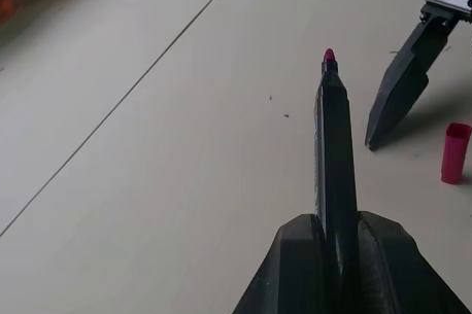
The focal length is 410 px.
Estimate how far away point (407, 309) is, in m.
0.06
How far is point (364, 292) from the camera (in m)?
0.08
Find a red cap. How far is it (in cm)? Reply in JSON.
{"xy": [458, 132], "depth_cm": 18.2}
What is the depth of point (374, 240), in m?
0.07
